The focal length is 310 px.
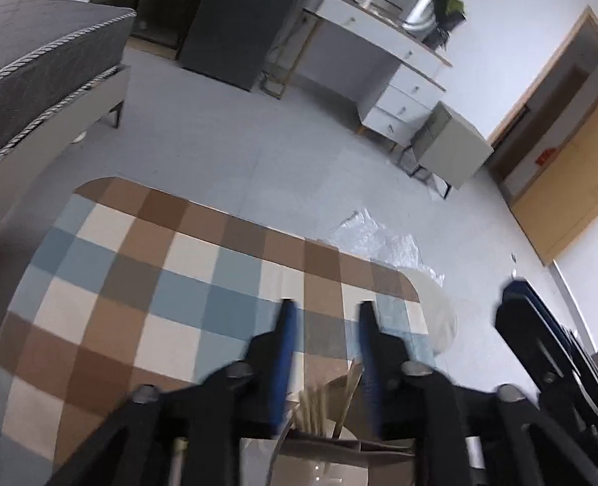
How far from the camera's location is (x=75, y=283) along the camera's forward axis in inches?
11.28

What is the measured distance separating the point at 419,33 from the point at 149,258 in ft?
7.11

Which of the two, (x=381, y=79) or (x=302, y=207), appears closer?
(x=302, y=207)

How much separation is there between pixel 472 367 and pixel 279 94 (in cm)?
175.2

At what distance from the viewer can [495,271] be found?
1.58 meters

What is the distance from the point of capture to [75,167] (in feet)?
2.58

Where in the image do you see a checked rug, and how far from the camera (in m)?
(149, 284), 0.334 m

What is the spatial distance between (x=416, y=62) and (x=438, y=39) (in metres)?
0.42

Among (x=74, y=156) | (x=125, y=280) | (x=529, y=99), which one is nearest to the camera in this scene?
(x=125, y=280)

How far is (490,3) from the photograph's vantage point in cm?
138.8

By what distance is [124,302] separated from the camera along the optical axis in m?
0.30

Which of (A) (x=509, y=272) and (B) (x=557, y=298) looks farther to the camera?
(B) (x=557, y=298)

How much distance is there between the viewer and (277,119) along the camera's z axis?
1566mm

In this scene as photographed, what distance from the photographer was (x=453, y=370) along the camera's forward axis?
0.94 m

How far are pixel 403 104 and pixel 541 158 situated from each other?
2.11 meters

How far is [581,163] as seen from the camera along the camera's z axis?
75.49 inches

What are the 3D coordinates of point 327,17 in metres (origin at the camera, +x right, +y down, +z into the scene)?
(0.124, -1.185, 1.327)

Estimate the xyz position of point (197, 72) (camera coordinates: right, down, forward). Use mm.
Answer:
(-602, -973, 1539)
